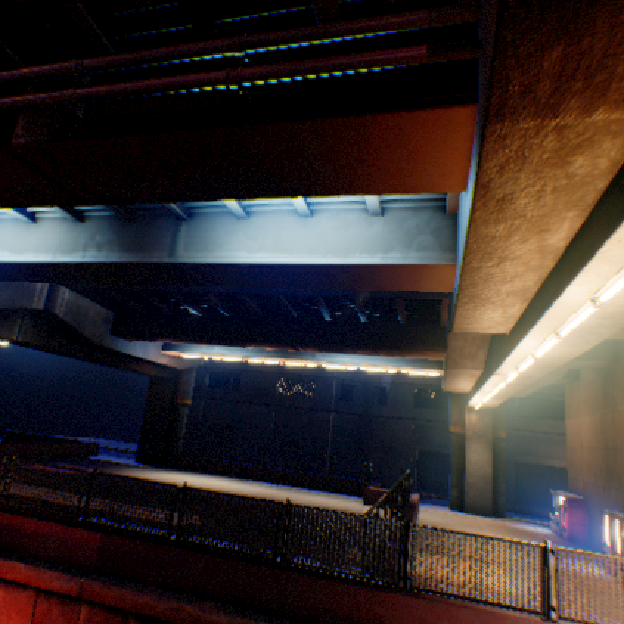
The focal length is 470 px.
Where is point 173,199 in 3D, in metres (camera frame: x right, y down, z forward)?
(-2.67, -2.15, 8.88)

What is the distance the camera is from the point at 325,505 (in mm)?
24822

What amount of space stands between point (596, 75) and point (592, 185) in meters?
1.75

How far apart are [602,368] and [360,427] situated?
25.9 meters

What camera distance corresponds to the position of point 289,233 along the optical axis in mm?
11988

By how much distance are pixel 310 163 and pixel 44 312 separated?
19.5 meters

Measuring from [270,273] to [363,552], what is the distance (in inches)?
275

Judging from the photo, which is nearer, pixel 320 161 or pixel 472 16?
pixel 472 16

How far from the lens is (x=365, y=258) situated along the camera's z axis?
11.3m

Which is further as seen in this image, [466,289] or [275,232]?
[275,232]

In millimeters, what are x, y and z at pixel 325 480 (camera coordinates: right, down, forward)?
(810, 10986, 31180)

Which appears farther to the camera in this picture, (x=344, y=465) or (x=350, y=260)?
(x=344, y=465)

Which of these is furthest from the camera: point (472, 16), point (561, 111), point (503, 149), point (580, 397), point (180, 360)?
point (180, 360)

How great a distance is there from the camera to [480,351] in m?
18.3

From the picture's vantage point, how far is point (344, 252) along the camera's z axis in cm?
1150

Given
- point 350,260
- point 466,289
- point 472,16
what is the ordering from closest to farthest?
point 472,16, point 466,289, point 350,260

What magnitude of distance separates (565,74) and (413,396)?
39.2 m

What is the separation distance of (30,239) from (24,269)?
121 cm

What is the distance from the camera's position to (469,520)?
25.8 meters

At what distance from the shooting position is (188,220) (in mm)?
12824

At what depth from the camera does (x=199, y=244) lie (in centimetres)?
1256

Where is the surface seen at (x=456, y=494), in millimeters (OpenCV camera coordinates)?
(8616, 10948, 28950)

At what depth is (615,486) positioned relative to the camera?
1930 cm
